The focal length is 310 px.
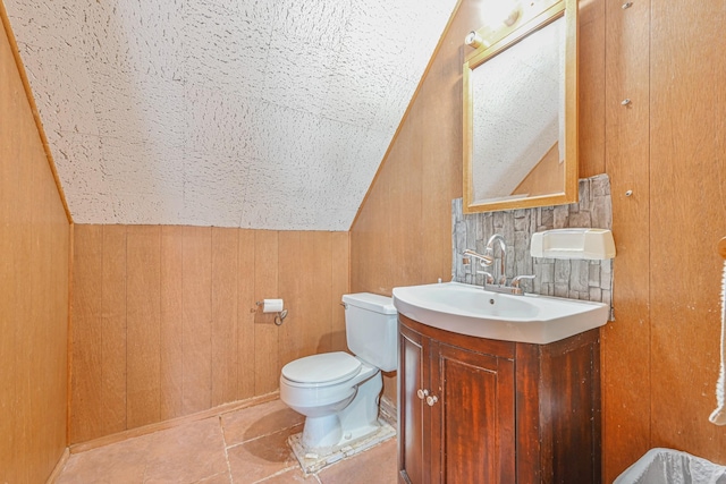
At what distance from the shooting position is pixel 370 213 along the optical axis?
7.17 ft

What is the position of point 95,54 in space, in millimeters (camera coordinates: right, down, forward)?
(-986, -691, 1158)

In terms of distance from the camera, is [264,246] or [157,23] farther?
[264,246]

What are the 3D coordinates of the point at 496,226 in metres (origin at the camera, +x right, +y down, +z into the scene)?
(0.57, -0.07, 1.33)

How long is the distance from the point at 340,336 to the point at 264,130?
1.53 meters

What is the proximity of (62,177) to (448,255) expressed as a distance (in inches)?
73.0

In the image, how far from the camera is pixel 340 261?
2408 mm

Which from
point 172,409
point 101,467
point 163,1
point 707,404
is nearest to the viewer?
point 707,404

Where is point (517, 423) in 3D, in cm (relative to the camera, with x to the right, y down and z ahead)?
(38, 45, 78)

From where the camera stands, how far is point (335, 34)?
1401 mm

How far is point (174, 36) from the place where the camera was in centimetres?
120

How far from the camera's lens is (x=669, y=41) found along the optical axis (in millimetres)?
865

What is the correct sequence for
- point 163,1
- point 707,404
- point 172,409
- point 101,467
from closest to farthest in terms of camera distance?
1. point 707,404
2. point 163,1
3. point 101,467
4. point 172,409

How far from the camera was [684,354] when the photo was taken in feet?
2.77

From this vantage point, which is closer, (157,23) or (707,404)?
(707,404)

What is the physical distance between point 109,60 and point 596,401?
6.77 ft

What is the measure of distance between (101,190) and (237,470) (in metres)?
1.52

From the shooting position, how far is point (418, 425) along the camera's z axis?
1.06 m

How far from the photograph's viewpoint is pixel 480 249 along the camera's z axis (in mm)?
1390

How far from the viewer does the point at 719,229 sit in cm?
79

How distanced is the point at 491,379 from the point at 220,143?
155 cm

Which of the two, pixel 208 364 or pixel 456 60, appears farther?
pixel 208 364

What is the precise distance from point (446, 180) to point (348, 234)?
1.04 m
